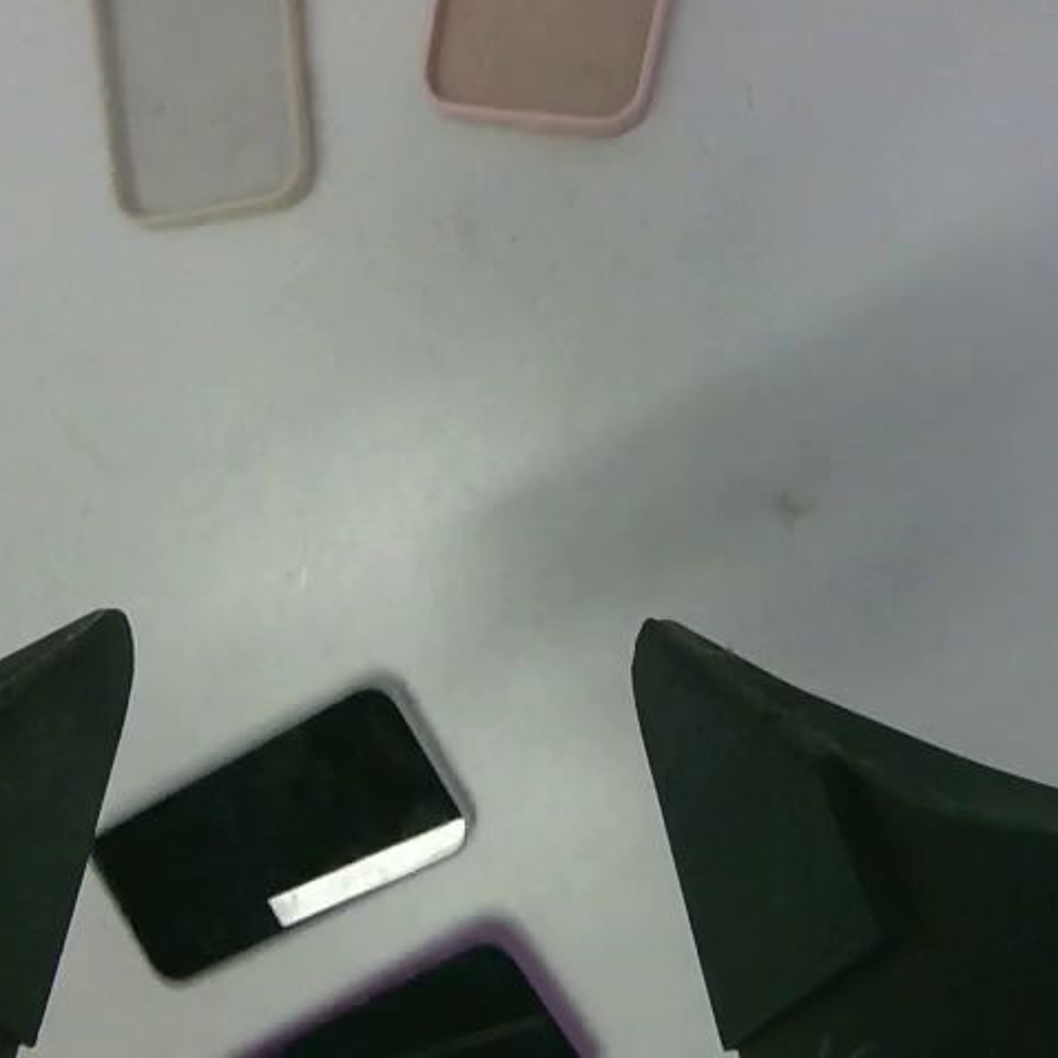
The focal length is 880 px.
(1) How far does the camera sit from the phone case located at (206,71) in cm?
Solution: Somewhere near 32.0 cm.
(2) how wide is the bare grey-edged phone located at (339,808), more than 4 cm? Reply YES or NO.
Solution: YES
